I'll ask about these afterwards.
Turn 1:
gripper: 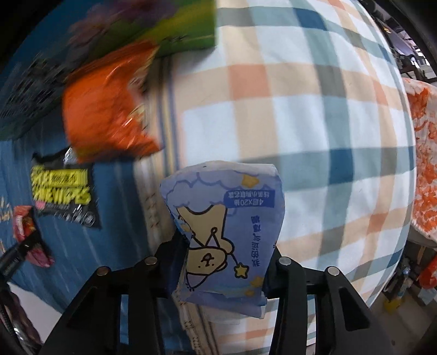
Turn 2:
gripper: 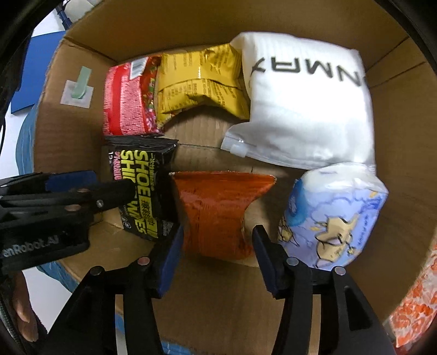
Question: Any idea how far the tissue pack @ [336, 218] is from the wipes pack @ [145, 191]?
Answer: Roughly 15.5 centimetres.

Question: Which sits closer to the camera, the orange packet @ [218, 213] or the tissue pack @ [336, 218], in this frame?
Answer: The tissue pack is closer to the camera.

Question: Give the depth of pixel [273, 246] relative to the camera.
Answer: I'd say 9.0 centimetres.

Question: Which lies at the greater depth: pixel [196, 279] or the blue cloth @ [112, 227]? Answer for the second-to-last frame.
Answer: The blue cloth @ [112, 227] is further away.

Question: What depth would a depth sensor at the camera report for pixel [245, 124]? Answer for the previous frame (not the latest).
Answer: I'd say 11.9 centimetres.

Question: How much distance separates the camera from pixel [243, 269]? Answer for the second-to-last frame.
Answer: Its depth is about 8.1 centimetres.

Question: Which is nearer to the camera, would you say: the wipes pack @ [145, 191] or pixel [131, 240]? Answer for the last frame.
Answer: Pretty sure it's the wipes pack @ [145, 191].

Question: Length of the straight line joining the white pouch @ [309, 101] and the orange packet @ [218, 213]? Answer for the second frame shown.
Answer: 9.0 centimetres or so.

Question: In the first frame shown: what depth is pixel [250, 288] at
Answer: Somewhere near 8.2 centimetres.

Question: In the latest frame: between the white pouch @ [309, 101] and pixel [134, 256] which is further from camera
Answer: Pixel [134, 256] is farther.

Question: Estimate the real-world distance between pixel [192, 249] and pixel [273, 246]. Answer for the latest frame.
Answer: About 5.9 centimetres, straight-line.

